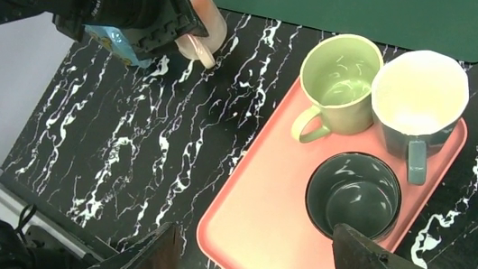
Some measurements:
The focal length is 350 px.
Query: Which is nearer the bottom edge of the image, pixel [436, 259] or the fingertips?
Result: Pixel [436, 259].
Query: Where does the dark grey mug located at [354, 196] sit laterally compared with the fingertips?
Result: 11.2 centimetres right.
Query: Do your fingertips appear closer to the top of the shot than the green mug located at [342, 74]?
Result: No.
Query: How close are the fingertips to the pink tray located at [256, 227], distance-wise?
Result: Around 30.4 centimetres.
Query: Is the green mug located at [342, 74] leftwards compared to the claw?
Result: No.
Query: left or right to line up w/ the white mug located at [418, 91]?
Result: Right.
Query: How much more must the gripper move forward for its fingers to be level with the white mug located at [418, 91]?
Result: Around 19.4 centimetres.
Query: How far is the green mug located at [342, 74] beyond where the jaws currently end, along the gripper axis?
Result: Around 29.5 centimetres.
